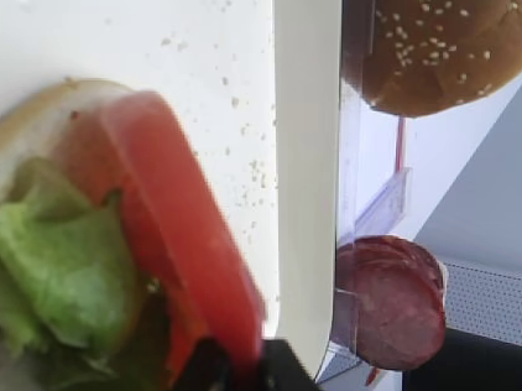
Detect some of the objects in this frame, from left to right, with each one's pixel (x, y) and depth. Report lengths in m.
1. green lettuce leaf: [48, 196], 0.120 m
2. salami slice: [348, 259], 0.282 m
3. salami slice: [401, 317], 0.286 m
4. salami slice: [417, 254], 0.300 m

